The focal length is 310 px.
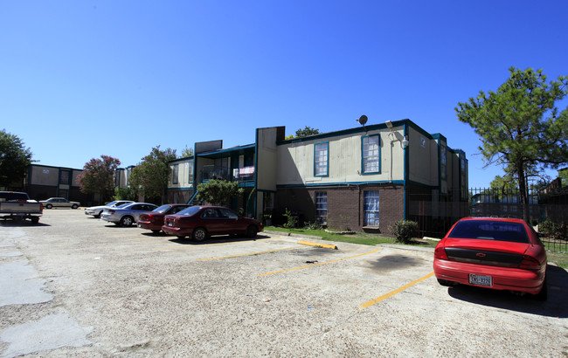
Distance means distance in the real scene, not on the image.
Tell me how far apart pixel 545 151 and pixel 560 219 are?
5.37 m

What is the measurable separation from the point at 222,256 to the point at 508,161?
1680cm

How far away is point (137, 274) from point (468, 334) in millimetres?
6136

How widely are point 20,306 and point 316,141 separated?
16.6 meters

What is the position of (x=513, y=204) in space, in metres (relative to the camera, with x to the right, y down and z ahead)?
(9.23, 1.04, 12.27)

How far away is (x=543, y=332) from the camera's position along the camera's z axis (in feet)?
13.5

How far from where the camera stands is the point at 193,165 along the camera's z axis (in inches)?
1098

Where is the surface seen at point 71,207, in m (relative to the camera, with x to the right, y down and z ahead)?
(-29.37, 3.92, 42.12)

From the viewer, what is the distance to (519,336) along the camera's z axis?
3.95 m

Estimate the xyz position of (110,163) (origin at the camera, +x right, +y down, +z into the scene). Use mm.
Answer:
(-24921, -2197, 43844)

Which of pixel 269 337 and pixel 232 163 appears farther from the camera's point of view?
pixel 232 163

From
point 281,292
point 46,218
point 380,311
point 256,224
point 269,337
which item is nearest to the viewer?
point 269,337

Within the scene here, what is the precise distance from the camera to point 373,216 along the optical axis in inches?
649

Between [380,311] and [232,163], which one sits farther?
[232,163]

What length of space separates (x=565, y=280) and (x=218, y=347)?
7.92 m

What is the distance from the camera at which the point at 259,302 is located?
499 cm

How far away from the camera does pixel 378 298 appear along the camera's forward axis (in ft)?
17.6

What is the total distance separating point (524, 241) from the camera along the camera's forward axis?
18.0 feet

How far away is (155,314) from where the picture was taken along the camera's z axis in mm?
4383

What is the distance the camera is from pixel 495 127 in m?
16.6

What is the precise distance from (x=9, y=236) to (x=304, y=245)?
463 inches

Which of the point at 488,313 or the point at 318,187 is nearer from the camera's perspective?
the point at 488,313

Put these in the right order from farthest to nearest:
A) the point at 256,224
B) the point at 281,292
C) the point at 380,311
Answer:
the point at 256,224
the point at 281,292
the point at 380,311
